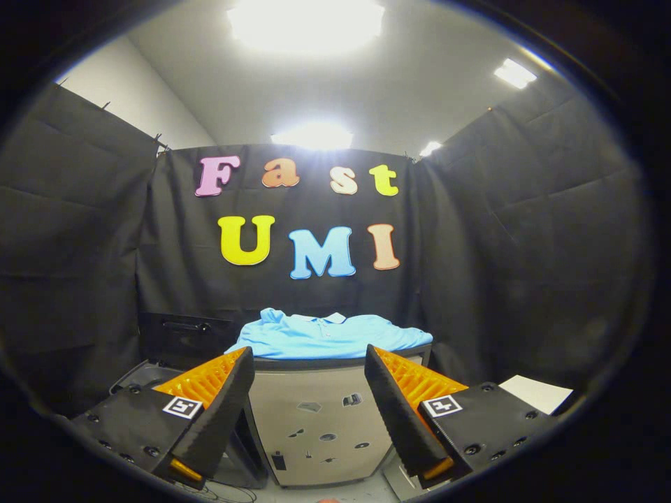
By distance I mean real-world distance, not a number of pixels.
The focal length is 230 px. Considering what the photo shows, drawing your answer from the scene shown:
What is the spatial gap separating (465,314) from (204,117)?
3.39 metres

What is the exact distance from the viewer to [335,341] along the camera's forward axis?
0.42 metres

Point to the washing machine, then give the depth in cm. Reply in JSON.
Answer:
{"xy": [318, 419], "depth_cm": 35.9}

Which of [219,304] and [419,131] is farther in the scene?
[419,131]

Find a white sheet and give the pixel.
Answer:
[537,392]

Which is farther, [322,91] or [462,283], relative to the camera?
[322,91]

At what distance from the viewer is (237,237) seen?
3.966ft

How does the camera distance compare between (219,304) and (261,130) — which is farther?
(261,130)

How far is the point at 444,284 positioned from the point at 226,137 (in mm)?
3316

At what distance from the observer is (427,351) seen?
1.269ft

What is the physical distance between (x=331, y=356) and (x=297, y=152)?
4.741 ft

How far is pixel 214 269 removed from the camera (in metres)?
1.13

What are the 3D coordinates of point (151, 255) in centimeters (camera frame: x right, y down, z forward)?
(-100.0, 1.2, 95.7)

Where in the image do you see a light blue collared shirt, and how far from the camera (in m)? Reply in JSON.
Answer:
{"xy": [327, 336], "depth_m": 0.454}

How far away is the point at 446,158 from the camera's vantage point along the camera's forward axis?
1.09m

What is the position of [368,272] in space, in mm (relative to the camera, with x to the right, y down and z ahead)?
(182, 127, 1233)

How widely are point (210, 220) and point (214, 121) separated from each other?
85.77 inches

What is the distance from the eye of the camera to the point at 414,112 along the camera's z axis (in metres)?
2.23

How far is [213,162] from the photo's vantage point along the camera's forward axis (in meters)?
1.25

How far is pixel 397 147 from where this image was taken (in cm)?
303.8
